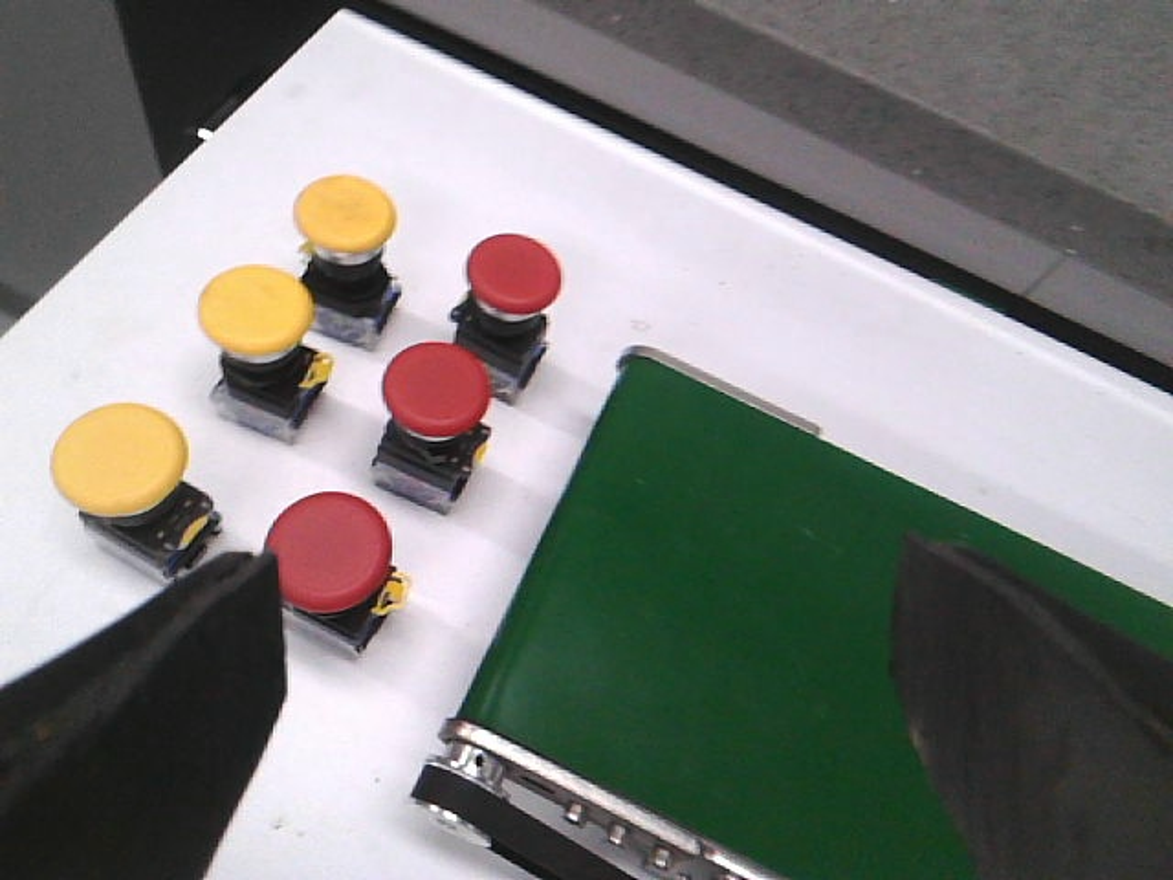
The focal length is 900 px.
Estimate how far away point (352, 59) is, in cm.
49.8
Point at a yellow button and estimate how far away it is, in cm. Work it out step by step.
Location: (120, 459)
Opposite edges: (120, 404), (120, 516)
Apparent span = 516 - 404 = 112 px
Actual span ≈ 3.7 cm
Distance from the camera = focal length × actual span / apparent span = 900 × 3.7 / 112 = 29.7 cm
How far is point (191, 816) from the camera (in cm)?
7.7
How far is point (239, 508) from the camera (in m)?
0.354
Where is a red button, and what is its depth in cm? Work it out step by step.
Location: (332, 539)
Opposite edges: (312, 495), (351, 605)
Apparent span = √((351 - 312)² + (605 - 495)²) = 117 px
Actual span ≈ 3.7 cm
Distance from the camera = focal length × actual span / apparent span = 900 × 3.7 / 117 = 28.5 cm
